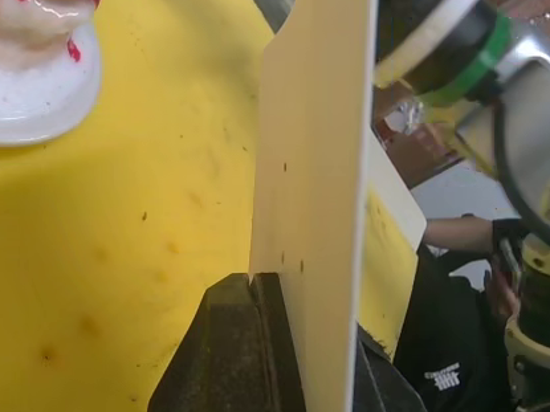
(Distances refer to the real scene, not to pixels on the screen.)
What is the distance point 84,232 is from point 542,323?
24.9cm

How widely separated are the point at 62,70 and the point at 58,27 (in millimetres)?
21

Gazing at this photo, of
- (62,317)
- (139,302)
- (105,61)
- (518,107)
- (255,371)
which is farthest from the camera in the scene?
(518,107)

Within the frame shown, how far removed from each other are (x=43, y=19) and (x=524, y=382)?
0.307 m

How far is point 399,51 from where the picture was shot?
0.244 meters

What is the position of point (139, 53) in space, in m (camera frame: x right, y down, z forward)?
(-0.059, -0.067, 0.231)

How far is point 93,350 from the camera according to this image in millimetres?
129

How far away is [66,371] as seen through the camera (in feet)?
0.389

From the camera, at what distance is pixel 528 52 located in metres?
0.251

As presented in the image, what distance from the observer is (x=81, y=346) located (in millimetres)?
126

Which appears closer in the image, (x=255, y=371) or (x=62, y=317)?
(x=255, y=371)

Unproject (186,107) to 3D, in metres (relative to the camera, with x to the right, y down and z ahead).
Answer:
(-0.041, -0.045, 0.243)

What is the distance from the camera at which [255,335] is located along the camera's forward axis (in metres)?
0.068

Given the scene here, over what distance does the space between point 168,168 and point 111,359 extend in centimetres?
9.3

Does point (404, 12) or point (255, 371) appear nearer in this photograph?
point (255, 371)

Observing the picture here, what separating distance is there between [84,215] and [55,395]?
5.8 cm

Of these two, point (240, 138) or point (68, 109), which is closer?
point (68, 109)

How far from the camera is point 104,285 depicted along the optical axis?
144 mm

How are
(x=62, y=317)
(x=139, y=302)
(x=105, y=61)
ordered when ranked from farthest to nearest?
(x=105, y=61), (x=139, y=302), (x=62, y=317)

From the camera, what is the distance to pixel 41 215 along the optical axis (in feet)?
0.460

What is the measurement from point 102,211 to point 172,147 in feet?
0.203

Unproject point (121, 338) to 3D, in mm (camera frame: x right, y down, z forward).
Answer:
(-42, 37, 139)

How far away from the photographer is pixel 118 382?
5.11 inches
